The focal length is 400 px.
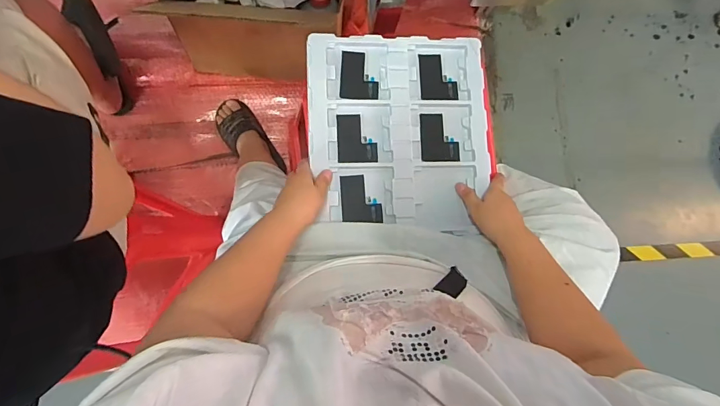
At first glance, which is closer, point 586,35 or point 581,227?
point 581,227

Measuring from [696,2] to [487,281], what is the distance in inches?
56.11

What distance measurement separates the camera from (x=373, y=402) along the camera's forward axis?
226 millimetres

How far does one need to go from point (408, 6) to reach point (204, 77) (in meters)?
0.626

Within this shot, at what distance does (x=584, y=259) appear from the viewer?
55.9cm

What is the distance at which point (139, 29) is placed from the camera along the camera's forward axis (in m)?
1.129

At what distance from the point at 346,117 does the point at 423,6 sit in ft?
2.495

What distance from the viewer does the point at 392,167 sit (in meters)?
0.613

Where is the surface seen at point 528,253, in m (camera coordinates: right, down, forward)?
(0.209, 0.062, 0.497)

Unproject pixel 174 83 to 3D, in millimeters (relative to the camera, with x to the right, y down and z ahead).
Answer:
(-487, -314, 1048)

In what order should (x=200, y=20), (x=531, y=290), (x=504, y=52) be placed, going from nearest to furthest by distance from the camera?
(x=531, y=290)
(x=200, y=20)
(x=504, y=52)

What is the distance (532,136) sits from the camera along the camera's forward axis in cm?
120.4

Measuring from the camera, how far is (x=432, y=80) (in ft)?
2.123

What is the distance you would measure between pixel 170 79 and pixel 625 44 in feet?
4.525

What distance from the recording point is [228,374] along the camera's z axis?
0.220 m

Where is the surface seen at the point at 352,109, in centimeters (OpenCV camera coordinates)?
(-1.2, -14.6, 62.3)

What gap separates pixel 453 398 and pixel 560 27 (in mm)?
1338

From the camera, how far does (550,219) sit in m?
0.609

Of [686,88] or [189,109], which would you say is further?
[686,88]

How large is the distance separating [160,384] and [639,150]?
151.4 cm

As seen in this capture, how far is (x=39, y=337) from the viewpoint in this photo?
0.372 m

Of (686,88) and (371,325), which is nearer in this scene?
(371,325)

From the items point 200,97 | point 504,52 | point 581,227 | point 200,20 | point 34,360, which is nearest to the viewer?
point 34,360
